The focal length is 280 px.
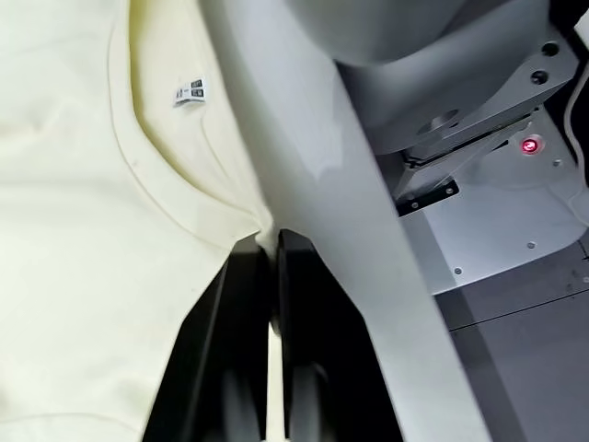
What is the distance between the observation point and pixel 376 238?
106mm

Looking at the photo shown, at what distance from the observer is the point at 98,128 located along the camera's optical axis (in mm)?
144

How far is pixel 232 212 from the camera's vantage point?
11.2cm

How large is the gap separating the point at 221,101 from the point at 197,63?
0.026m

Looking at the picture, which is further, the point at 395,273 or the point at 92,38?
the point at 92,38

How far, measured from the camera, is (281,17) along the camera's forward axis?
11.7cm

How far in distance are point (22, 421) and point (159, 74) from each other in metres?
0.197

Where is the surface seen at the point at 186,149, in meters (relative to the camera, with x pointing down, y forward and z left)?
(-0.036, 0.123, 0.047)

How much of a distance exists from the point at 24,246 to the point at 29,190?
1.28 inches

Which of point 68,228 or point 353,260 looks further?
point 68,228

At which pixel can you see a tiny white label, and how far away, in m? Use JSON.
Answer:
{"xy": [189, 93], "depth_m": 0.124}

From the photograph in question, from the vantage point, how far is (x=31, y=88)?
161 millimetres

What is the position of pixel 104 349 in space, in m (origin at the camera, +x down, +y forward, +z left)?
(0.057, 0.135, 0.091)

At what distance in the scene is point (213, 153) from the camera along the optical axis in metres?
0.118

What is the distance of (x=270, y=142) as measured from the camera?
0.113m

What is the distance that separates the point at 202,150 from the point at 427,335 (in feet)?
0.376

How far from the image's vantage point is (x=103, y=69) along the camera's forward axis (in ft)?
0.469

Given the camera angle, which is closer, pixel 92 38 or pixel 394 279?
pixel 394 279
